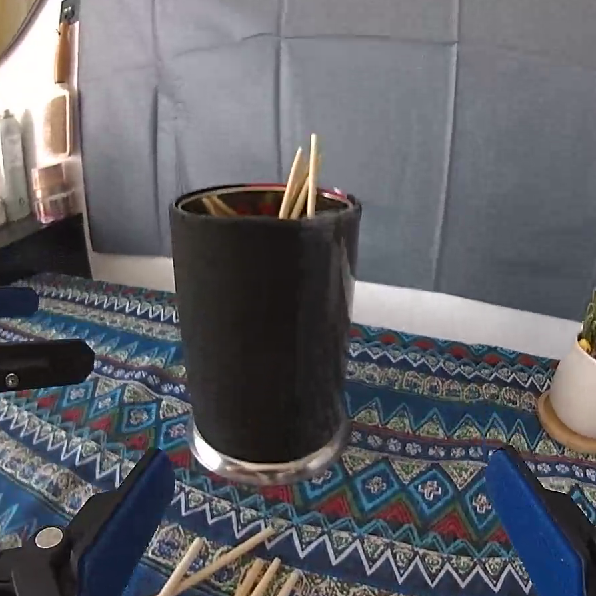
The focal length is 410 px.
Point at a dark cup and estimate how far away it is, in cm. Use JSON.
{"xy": [265, 288], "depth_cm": 19.0}
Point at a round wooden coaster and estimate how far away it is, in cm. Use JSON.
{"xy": [583, 444], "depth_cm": 27.0}
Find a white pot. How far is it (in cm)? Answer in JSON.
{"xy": [594, 399], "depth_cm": 25.8}
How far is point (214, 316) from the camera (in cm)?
20.3
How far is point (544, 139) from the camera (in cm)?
36.7
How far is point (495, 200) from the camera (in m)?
0.419
